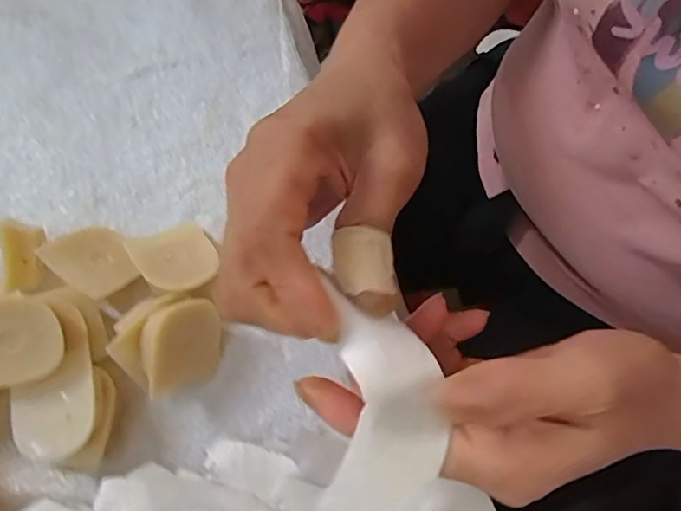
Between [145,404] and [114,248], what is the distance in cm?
8.4

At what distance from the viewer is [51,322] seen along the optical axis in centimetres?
25.3

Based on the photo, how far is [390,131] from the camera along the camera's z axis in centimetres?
18.7

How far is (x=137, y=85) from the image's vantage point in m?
0.349

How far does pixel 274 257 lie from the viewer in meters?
0.160

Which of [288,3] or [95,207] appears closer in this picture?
[95,207]

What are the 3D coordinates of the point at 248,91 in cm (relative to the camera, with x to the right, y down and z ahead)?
(-5.8, -10.4, 34.3)

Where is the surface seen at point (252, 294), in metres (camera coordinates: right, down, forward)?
(-0.029, 0.013, 0.178)

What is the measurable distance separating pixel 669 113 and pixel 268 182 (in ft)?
0.535

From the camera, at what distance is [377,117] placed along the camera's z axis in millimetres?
186

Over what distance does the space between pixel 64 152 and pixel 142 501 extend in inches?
8.55

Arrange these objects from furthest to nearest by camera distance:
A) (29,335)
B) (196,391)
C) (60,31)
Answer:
1. (60,31)
2. (196,391)
3. (29,335)

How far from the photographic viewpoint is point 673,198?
0.234 meters

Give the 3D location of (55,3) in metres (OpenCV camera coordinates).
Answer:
(-0.192, -0.170, 0.376)

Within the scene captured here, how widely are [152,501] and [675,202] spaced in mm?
268

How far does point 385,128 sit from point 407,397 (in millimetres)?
92

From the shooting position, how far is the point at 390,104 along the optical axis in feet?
0.628

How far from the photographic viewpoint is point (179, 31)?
35.9 cm

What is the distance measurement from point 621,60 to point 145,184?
26.2 centimetres

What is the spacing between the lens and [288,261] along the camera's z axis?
16.2 cm

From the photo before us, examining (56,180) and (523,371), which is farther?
(56,180)

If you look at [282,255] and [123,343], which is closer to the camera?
[282,255]

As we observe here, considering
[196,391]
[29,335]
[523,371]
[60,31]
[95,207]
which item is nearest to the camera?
[523,371]
